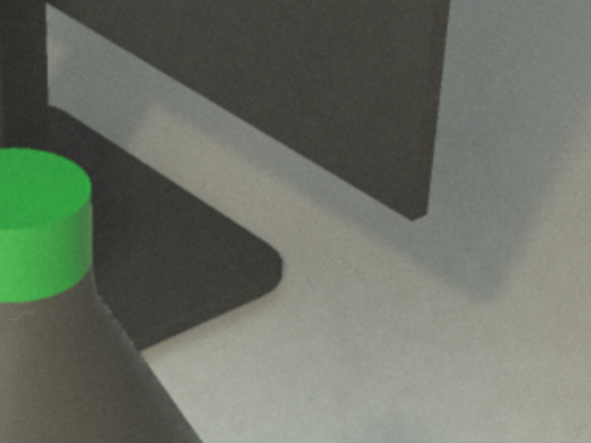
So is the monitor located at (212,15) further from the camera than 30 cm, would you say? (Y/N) Y
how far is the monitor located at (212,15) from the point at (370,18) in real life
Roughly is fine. about 9 cm
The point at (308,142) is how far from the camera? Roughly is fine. about 70 cm
